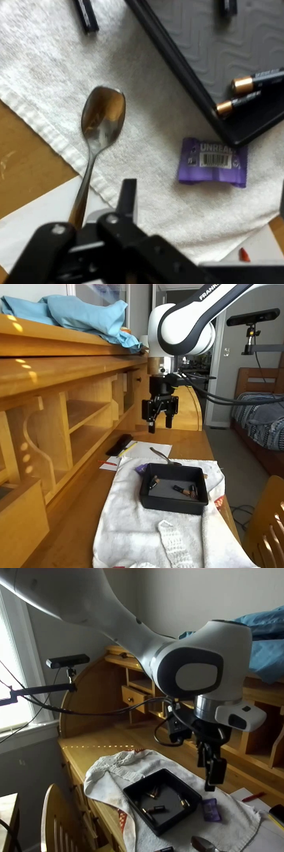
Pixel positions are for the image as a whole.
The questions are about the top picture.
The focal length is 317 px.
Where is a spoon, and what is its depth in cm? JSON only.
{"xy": [103, 121], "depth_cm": 29.0}
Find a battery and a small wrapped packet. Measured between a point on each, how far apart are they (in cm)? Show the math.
Battery: pixel (86, 12), depth ~ 26.3 cm
Small wrapped packet: pixel (213, 170), depth ~ 31.7 cm
Gap across the image ~ 17.7 cm
Depth gap = 31.7 - 26.3 = 5.4 cm
Total distance = sqrt(gap across the image**2 + depth gap**2) = sqrt(17.7**2 + 5.4**2) = 18.5 cm
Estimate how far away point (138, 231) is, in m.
0.110
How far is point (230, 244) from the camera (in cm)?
35.5
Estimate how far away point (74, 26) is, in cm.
27.8
